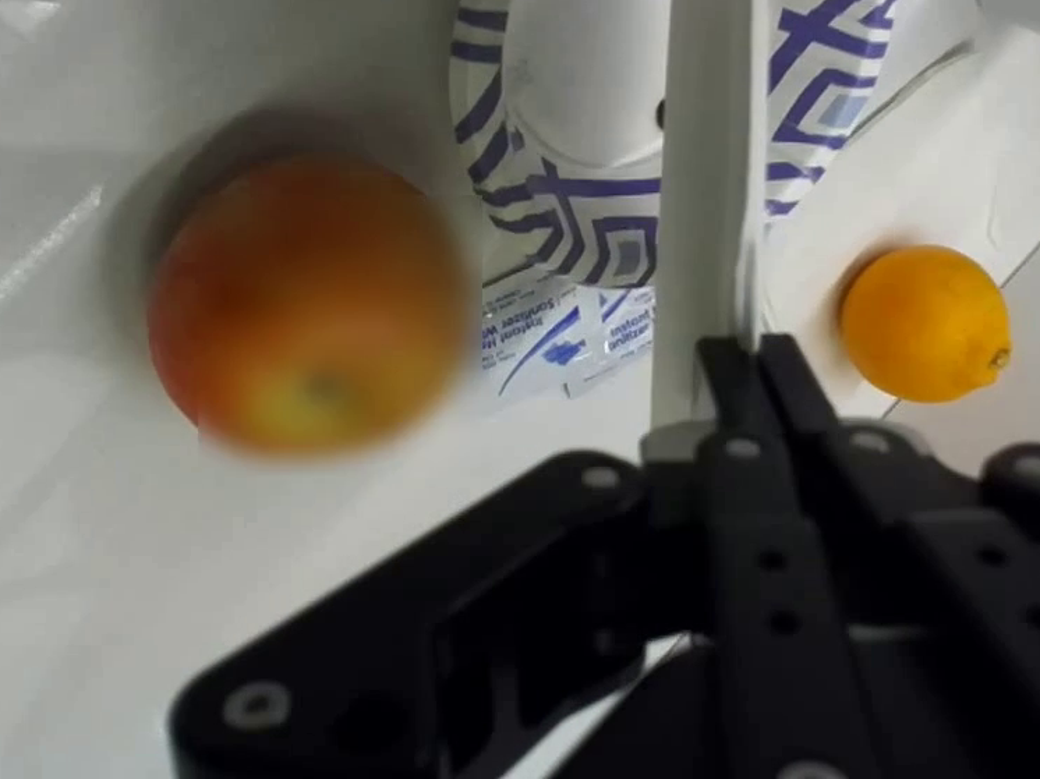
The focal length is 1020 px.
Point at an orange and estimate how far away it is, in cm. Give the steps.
Pixel: (922, 317)
Edge pixels: (839, 324), (1008, 324)
Span in the image = 1008 - 839 = 169 px
Real span ≈ 6.6 cm
Distance from the camera = focal length × real span / span in the image = 1020 × 6.6 / 169 = 39.8 cm
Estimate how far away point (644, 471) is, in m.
0.129
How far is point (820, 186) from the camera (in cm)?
39.9
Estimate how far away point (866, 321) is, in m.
0.424
